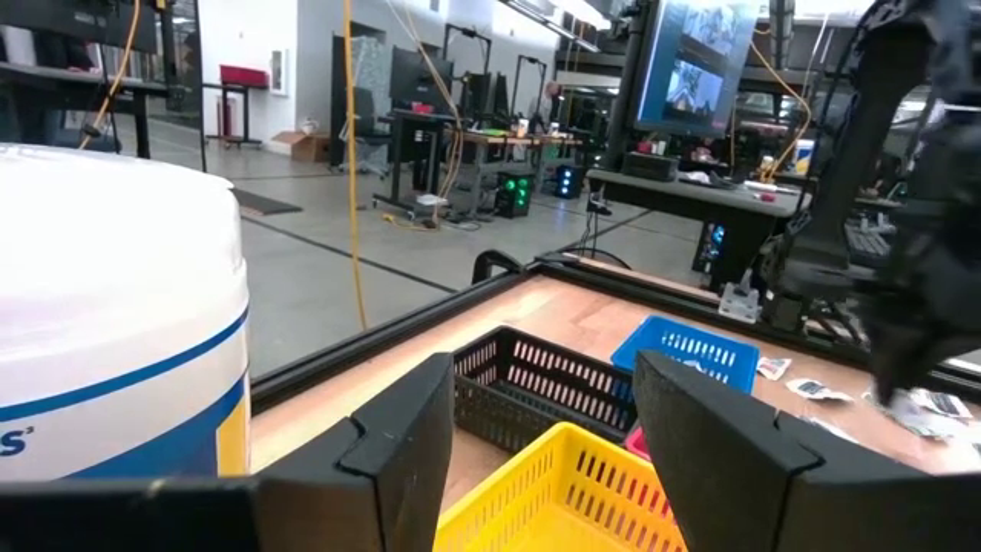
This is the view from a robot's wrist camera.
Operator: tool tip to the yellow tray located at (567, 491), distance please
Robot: Something like 0.247 m.
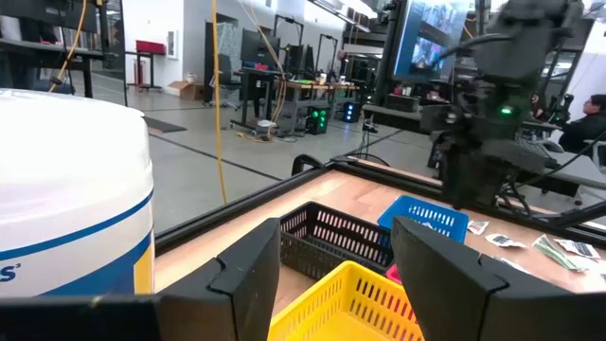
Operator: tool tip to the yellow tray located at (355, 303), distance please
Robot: Something like 0.244 m.
